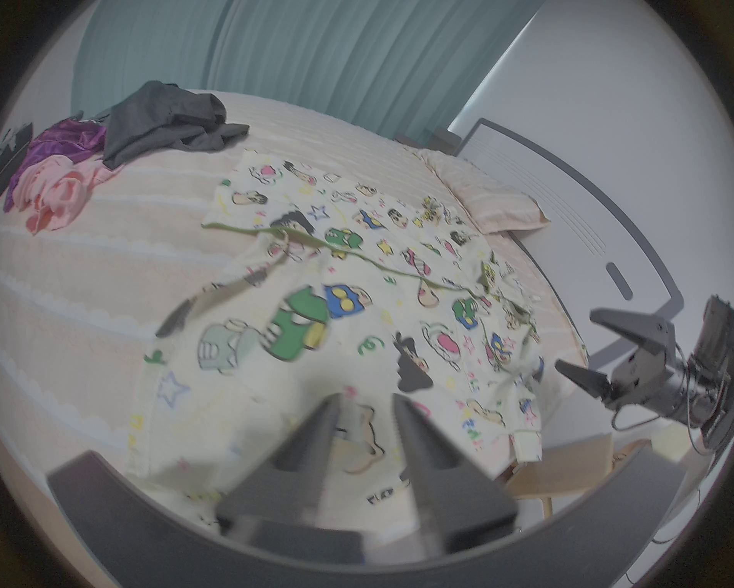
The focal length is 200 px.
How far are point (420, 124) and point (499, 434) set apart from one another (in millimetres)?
1904

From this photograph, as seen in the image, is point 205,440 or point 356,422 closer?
point 205,440

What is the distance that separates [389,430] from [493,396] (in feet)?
0.457

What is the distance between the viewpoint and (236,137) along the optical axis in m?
0.282

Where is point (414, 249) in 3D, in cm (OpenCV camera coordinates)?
(7.1, -6.6, 29.1)

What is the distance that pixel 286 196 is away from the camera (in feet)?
0.753

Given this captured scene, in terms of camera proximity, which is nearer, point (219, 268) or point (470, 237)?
point (219, 268)

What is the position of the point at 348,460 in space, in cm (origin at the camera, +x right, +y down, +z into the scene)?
(-1.2, 11.0, 10.8)

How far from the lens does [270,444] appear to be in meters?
0.095

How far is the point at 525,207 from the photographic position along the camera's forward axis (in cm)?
64.9

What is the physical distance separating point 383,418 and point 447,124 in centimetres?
196.9

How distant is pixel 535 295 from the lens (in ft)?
1.736

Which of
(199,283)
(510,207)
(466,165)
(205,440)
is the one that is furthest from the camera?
(466,165)

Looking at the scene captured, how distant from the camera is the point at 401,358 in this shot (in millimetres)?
158

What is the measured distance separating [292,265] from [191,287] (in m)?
0.089

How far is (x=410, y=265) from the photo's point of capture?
258 mm

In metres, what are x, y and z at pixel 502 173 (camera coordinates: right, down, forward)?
(0.745, -0.662, 0.860)

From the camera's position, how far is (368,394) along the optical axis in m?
0.141

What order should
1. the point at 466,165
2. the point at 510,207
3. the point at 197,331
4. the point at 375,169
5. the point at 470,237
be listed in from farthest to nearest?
1. the point at 466,165
2. the point at 510,207
3. the point at 375,169
4. the point at 470,237
5. the point at 197,331

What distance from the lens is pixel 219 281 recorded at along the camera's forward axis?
126mm

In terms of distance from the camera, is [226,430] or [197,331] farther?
[197,331]

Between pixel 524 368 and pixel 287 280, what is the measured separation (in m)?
0.298

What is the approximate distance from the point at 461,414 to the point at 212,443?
182 mm
